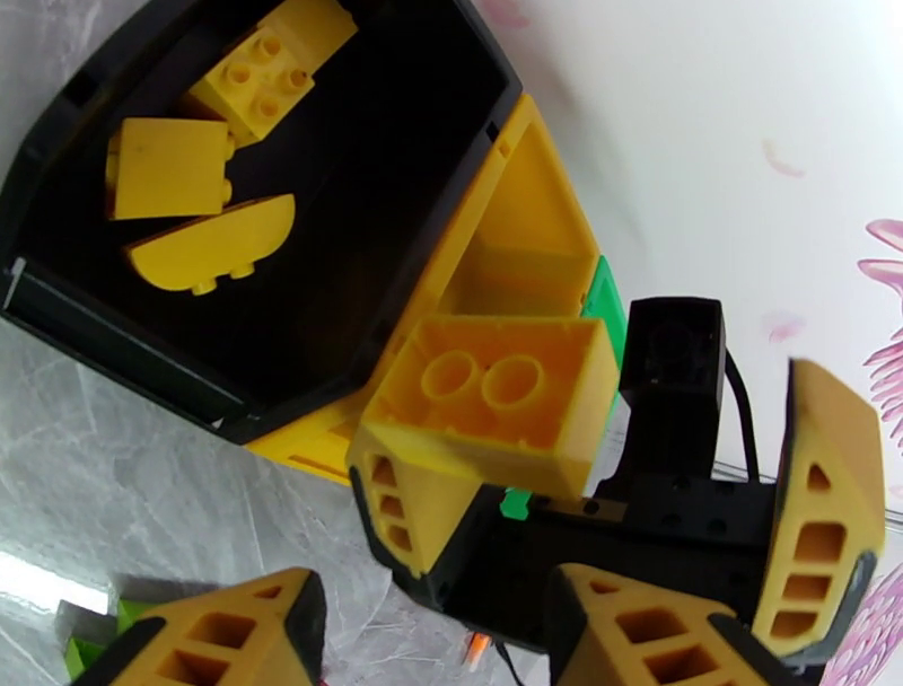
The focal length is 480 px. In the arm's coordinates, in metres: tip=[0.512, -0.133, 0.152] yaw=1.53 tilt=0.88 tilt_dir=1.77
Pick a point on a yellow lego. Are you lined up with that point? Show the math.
Yellow lego: at (487, 389)
Spot straight below the gripper: (221, 433)
Error right in the image ≈ 0.020 m
Error up in the image ≈ 0.037 m
Image right, in the arm's axes = (cos(yaw), sin(yaw)) = (cos(1.53), sin(1.53)) = (0.041, 0.999)
Image up, in the arm's axes = (-sin(yaw), cos(yaw)) = (-0.999, 0.041)
Move = error right × image right + error up × image up = 0.020 × (0.041, 0.999) + 0.037 × (-0.999, 0.041) = (-0.036, 0.021) m
Goal = tip + move = (0.512, -0.133) + (-0.036, 0.021) = (0.476, -0.112) m
Distance to move = √((-0.036)² + 0.021²) = 0.042 m
Lined up (within 0.02 m)? 0.042 ≥ 0.02, so no
